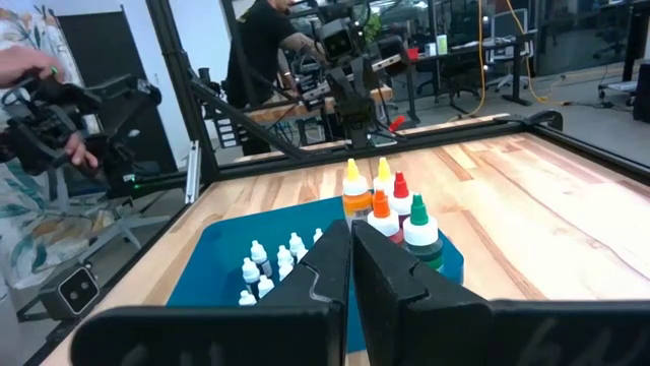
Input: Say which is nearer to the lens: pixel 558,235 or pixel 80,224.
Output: pixel 558,235
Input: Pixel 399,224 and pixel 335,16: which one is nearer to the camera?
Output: pixel 399,224
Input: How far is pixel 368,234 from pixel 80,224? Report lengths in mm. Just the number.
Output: 2589
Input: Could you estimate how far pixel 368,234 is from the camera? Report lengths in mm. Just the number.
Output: 93
